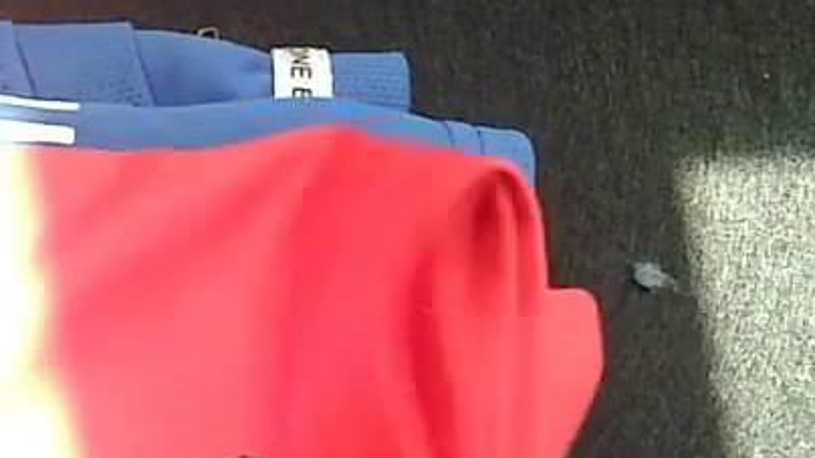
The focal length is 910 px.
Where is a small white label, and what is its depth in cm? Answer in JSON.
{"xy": [299, 67], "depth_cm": 17.7}
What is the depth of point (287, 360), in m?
0.145
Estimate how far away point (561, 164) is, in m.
0.203
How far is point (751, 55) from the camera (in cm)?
21.7
